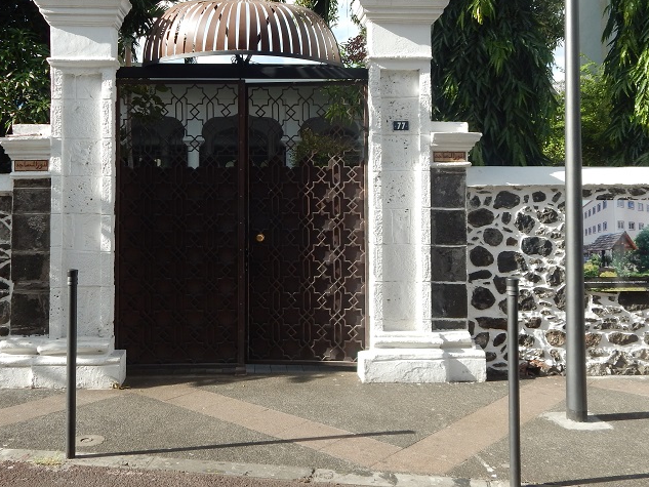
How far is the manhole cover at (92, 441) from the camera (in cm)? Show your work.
Opposite edges: (76, 440), (104, 440)
Real size ≈ 18.2 cm
Apparent size = 104 - 76 = 28 px
Focal length ≈ 690 px
Depth = focal length · real size / apparent size = 690 · 18.2 / 28 = 448.5 cm
